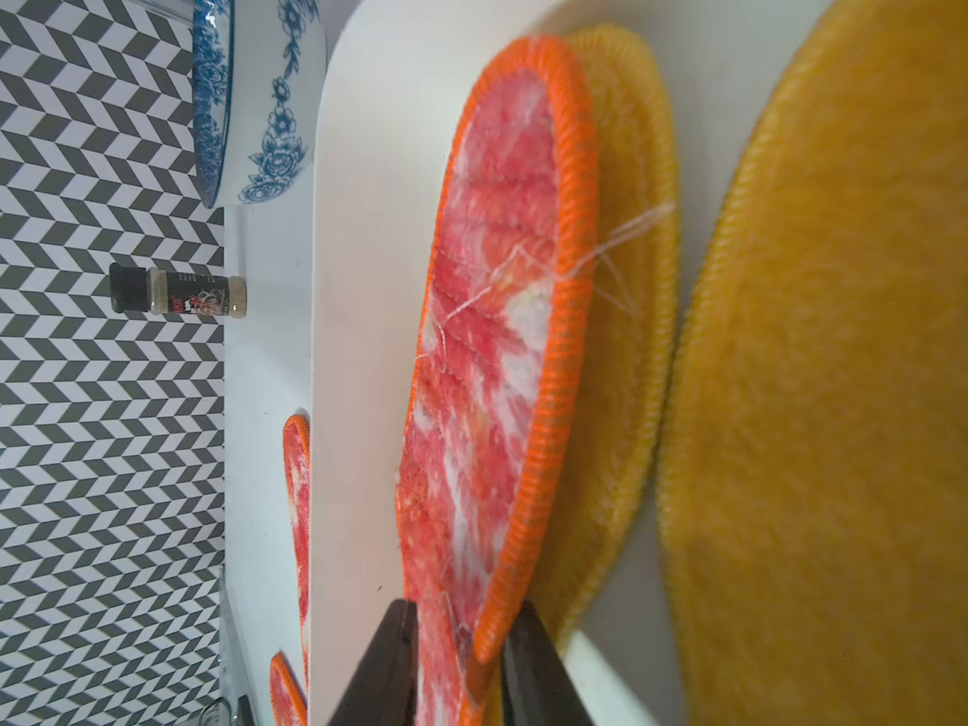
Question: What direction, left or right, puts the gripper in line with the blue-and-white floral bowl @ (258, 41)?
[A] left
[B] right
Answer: [A]

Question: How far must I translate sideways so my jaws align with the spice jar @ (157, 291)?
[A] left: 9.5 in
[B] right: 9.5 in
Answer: [A]

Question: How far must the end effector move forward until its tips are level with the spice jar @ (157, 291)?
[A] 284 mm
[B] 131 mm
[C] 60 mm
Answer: [A]

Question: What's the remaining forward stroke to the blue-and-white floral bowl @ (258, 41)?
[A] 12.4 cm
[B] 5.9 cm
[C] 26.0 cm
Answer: [A]

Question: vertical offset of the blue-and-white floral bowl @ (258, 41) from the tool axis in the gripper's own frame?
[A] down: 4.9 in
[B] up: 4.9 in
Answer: [B]

